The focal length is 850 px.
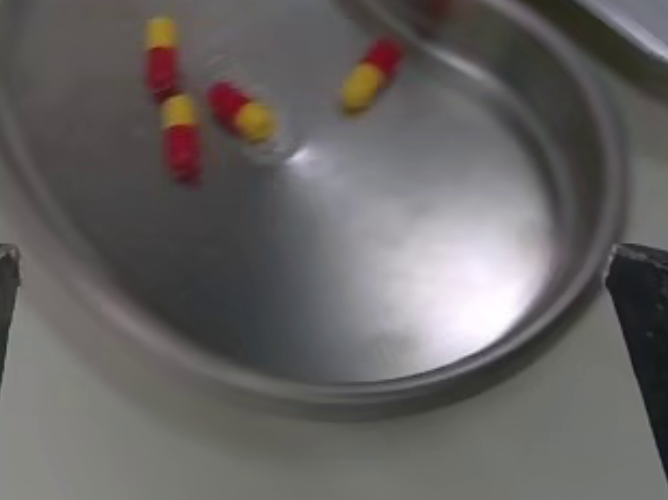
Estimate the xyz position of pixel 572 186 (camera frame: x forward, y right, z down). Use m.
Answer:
(0.197, 0.053, -0.015)

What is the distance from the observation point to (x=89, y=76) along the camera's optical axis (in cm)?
20.7

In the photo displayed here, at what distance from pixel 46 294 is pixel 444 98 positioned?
0.105 m

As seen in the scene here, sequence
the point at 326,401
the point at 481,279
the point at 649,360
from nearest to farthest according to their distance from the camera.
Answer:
the point at 649,360 → the point at 326,401 → the point at 481,279

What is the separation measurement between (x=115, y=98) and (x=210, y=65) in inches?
1.00

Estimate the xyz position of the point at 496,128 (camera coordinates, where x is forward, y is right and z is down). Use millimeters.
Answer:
(205, 38, -29)

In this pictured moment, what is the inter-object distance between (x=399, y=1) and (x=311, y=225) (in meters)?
0.061

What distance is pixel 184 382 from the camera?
16.0 centimetres

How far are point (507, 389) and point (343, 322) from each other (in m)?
0.036

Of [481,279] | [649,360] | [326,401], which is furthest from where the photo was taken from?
[481,279]

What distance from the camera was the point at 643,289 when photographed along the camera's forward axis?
0.098 metres

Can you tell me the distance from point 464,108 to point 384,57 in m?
0.023

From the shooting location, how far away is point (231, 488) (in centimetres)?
16.7

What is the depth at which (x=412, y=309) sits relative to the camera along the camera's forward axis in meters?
0.189

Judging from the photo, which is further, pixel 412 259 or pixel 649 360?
pixel 412 259

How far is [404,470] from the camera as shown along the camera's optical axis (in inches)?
6.67

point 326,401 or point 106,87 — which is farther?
point 106,87

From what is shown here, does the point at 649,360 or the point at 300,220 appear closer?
the point at 649,360

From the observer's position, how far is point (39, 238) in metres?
0.176

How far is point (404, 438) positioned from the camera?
174mm

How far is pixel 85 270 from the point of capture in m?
0.173

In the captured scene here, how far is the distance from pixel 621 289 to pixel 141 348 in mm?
93

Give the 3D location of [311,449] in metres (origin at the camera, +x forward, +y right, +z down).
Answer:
(0.172, -0.005, 0.040)
